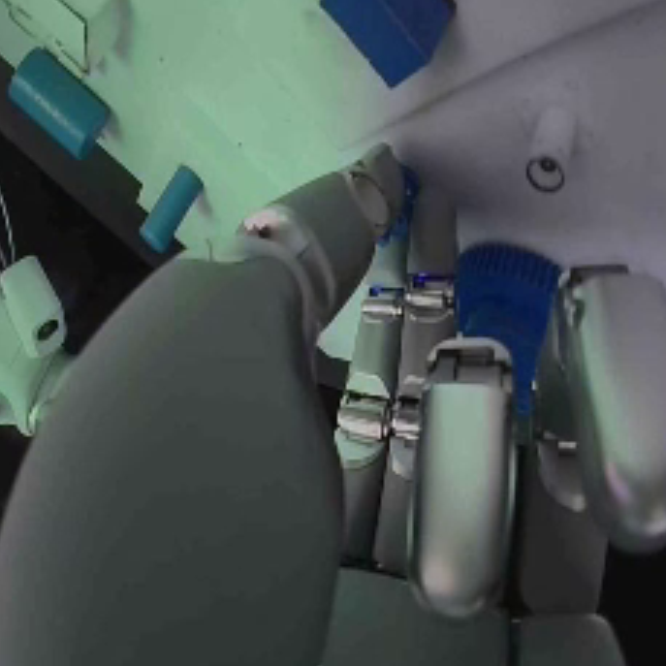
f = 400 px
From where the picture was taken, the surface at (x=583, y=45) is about 0.07 m away.
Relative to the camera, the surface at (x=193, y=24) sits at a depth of 0.12 m.
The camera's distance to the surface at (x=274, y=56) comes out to 0.11 m.
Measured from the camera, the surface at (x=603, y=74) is 0.07 m away.
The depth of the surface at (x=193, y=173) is 0.18 m.
